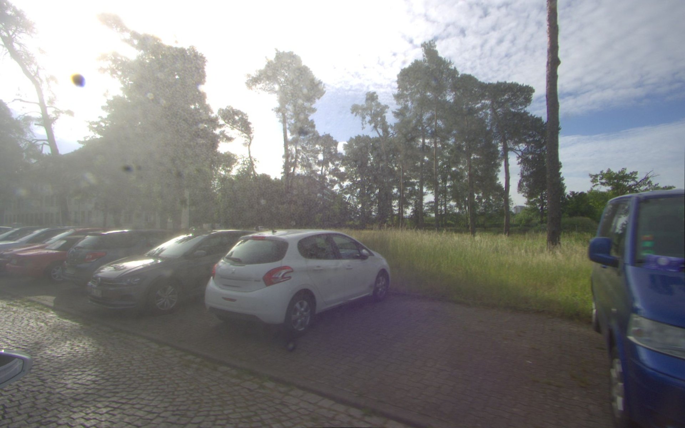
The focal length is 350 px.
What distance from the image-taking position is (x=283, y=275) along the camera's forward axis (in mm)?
4850

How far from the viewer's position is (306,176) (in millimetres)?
66451

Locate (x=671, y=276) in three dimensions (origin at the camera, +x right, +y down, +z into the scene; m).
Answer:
(2.34, 0.39, 2.49)

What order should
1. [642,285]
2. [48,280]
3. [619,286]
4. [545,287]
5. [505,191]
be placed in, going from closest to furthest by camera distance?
[642,285], [619,286], [545,287], [48,280], [505,191]

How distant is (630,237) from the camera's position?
118 inches

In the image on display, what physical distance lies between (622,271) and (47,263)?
12.1 m

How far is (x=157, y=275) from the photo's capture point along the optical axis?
6.19 meters

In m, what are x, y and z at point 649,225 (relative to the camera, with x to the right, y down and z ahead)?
(3.02, 0.05, 3.45)

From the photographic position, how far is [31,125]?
28905mm

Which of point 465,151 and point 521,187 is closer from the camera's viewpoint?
point 521,187

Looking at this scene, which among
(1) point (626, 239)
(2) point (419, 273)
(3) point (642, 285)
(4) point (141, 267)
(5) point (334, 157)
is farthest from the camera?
(5) point (334, 157)

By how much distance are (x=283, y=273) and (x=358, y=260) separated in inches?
80.0

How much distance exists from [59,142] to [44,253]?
30.1 m

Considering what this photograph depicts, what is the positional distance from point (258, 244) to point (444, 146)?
36586mm

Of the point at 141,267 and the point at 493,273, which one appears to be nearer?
the point at 141,267

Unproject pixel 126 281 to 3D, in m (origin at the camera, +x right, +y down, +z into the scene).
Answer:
(-3.79, 1.03, 6.14)

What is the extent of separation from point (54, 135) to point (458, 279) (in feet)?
127

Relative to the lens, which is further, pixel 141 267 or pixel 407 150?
pixel 407 150

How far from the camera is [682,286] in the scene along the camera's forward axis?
2368 millimetres

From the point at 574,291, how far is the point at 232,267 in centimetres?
634

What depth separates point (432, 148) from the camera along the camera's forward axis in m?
44.9

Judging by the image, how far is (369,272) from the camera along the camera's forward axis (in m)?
6.72

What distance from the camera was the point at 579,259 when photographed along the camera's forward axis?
7616 mm
